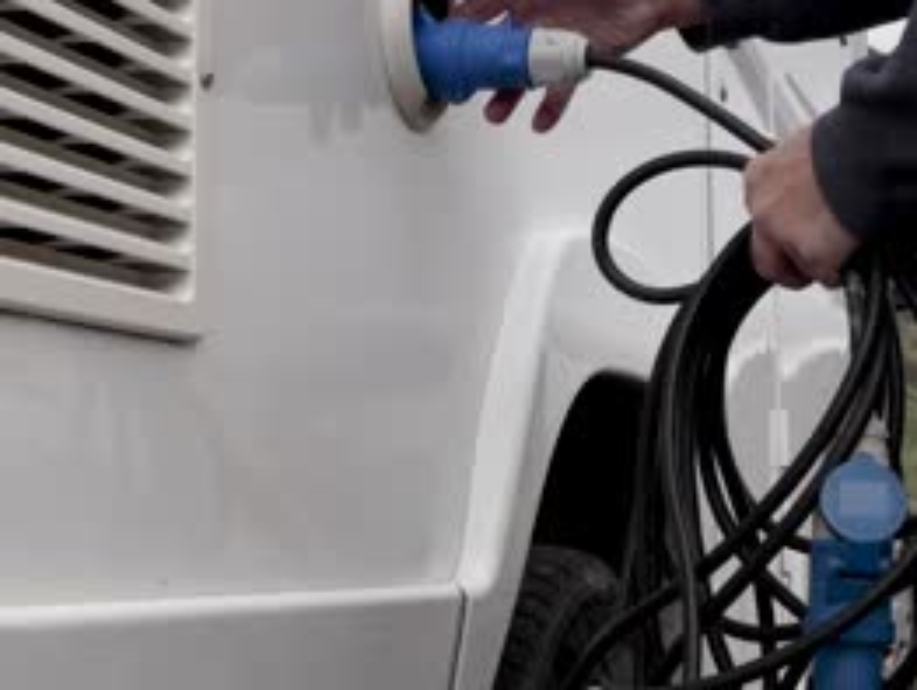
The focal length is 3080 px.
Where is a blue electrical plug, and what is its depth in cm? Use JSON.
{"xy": [491, 57], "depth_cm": 188.0}
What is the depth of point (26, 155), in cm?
146.1
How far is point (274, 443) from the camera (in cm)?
163.5
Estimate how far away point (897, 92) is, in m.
1.755
